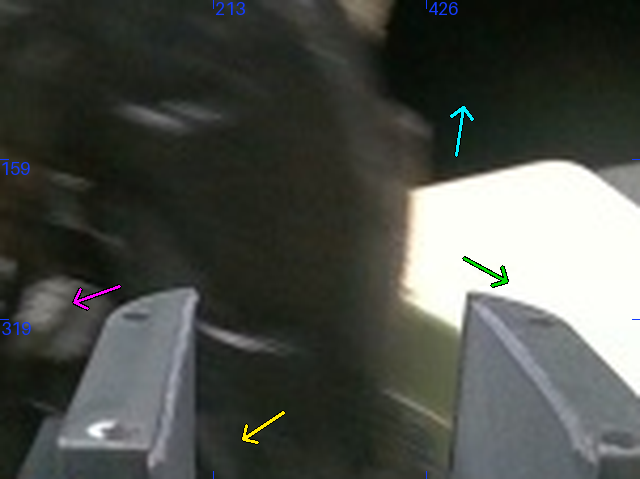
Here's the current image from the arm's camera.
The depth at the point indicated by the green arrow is 59 cm.
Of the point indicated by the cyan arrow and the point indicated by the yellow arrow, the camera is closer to the point indicated by the yellow arrow.
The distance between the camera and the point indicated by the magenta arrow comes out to 15 cm.
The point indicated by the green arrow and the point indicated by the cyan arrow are 84 cm apart.
